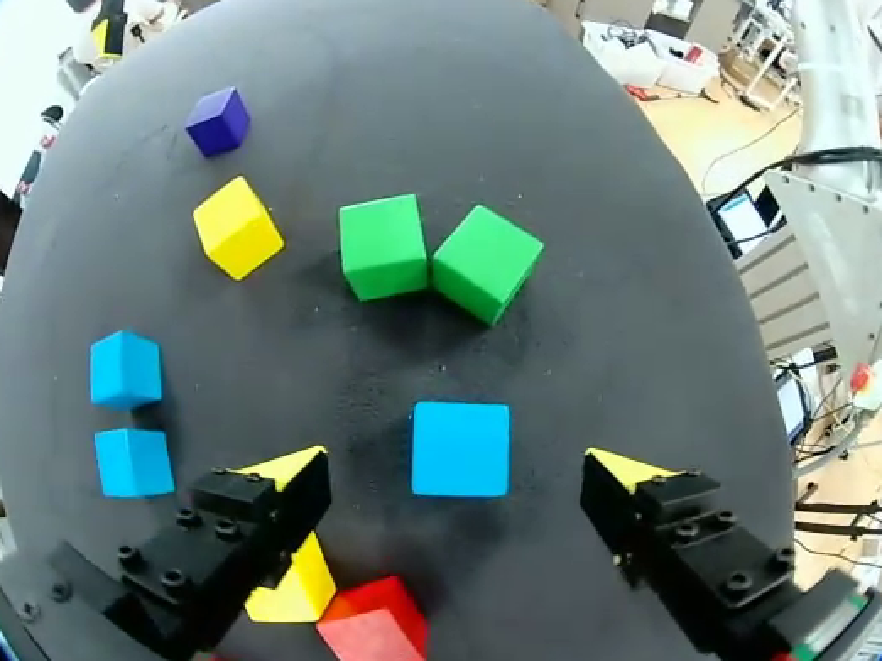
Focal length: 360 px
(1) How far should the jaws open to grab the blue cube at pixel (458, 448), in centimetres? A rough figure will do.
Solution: 3 centimetres
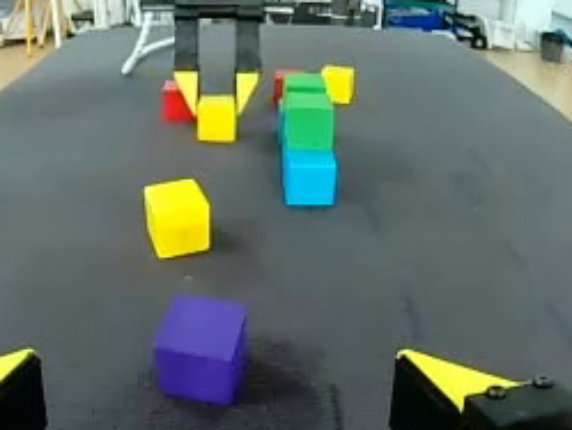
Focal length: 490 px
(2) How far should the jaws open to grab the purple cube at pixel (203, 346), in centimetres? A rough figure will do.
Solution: 3 centimetres
